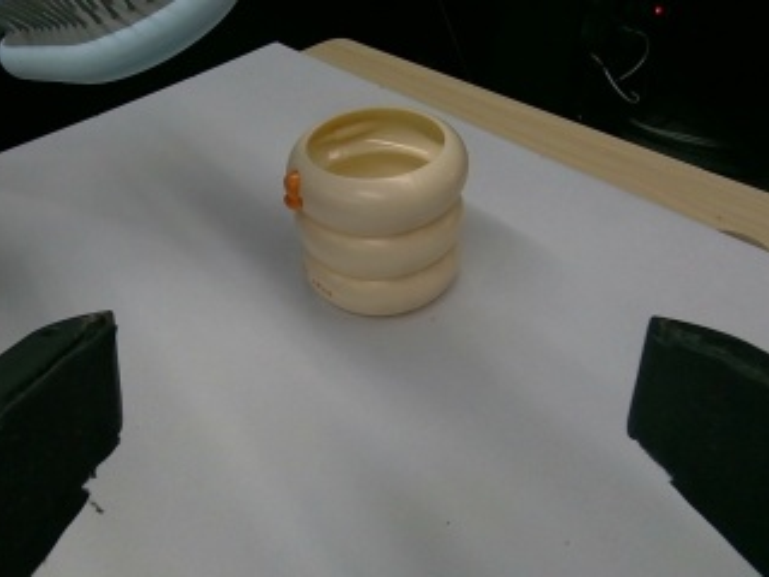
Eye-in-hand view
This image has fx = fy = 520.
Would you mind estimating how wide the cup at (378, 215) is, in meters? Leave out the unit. 0.094
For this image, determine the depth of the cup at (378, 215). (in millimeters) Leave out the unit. 269
